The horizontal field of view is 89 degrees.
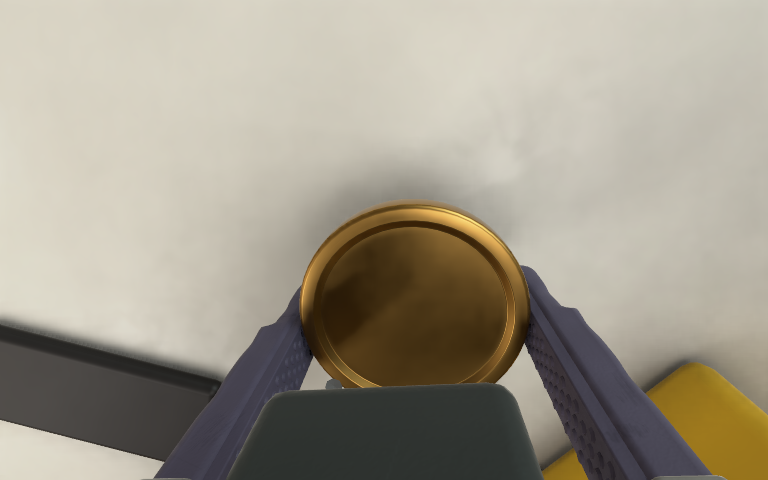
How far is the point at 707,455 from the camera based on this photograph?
0.557 feet

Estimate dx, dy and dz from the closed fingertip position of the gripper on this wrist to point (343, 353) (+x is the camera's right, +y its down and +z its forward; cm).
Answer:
(-2.7, 1.7, -3.4)

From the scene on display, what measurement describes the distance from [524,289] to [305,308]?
0.227 ft

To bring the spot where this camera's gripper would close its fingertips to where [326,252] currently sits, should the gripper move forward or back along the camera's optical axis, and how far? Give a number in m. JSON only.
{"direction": "back", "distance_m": 0.046}

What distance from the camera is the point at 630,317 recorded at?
0.675 ft

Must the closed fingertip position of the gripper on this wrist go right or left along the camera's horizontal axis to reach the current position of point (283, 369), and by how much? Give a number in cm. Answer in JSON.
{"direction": "left", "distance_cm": 4.3}

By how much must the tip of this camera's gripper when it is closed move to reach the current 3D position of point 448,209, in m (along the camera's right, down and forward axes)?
(0.006, -0.031, -0.053)

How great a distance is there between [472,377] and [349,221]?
0.221ft

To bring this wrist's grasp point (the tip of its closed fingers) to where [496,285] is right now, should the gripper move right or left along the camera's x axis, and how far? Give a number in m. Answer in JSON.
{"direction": "right", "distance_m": 0.022}

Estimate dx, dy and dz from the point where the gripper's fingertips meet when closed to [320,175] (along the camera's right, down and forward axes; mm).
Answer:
(-45, -54, 29)

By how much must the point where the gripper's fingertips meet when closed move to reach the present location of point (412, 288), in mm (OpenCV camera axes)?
(-4, -6, -43)

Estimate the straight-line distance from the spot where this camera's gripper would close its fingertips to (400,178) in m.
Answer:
0.059

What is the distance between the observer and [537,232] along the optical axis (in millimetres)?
196

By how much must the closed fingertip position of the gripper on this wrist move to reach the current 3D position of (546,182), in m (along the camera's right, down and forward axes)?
(0.065, -0.050, 0.021)

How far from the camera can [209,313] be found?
22.6cm

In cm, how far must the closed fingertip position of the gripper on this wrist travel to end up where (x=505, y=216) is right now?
6.4

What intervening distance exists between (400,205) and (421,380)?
0.204 ft

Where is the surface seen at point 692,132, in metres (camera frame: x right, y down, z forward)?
(0.139, -0.049, 0.176)

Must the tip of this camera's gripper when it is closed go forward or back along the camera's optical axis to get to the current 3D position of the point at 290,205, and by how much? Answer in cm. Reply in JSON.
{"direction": "forward", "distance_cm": 3.5}

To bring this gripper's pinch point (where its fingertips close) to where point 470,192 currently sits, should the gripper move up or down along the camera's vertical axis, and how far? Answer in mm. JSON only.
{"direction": "up", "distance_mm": 45}
